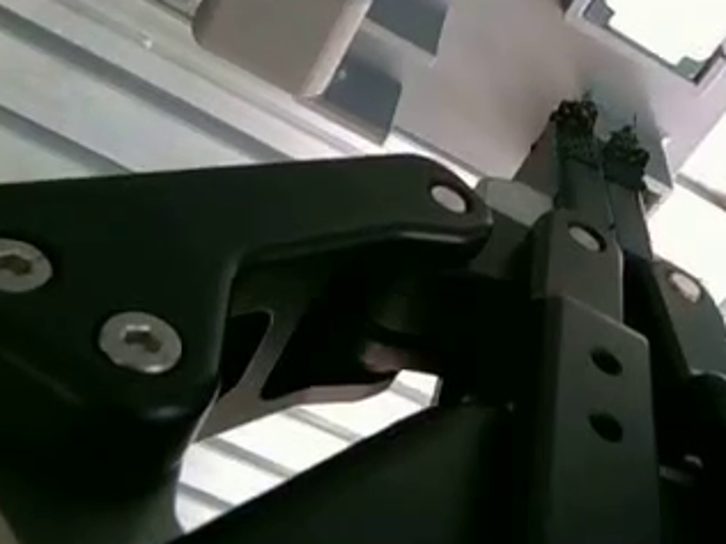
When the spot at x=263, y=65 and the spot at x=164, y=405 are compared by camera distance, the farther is the spot at x=263, y=65.
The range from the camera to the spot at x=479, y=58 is 32.6 centimeters.
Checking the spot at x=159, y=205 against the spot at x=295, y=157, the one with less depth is the spot at x=159, y=205.
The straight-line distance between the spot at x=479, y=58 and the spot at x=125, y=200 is 25.3 centimeters.
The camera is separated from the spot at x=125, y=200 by 9.2 centimeters.
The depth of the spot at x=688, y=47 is 29.5 centimeters.
